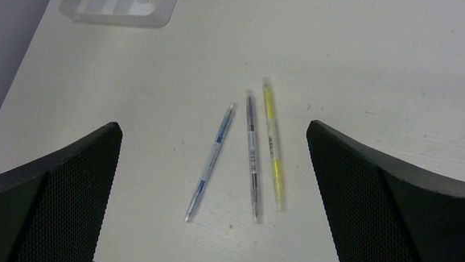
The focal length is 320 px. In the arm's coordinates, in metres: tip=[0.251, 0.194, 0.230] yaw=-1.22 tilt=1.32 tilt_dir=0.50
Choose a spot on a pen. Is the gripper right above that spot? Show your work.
Pen: pixel (228, 119)
Where the gripper would land: (318, 176)
Offset right in the picture ≈ -0.103 m
Offset up in the picture ≈ 0.075 m
Picture right, in the arm's axes = (cos(yaw), sin(yaw)) = (cos(-1.22), sin(-1.22)) = (0.344, -0.939)
Picture up, in the arm's axes = (-sin(yaw), cos(yaw)) = (0.939, 0.344)
Move = offset right × picture right + offset up × picture up = -0.103 × (0.344, -0.939) + 0.075 × (0.939, 0.344) = (0.035, 0.123) m
New position = tip + move = (0.251, 0.194) + (0.035, 0.123) = (0.286, 0.317) m
Length of the move = √(0.035² + 0.123²) = 0.128 m
Lined up (within 0.02 m)? 0.128 ≥ 0.02, so no
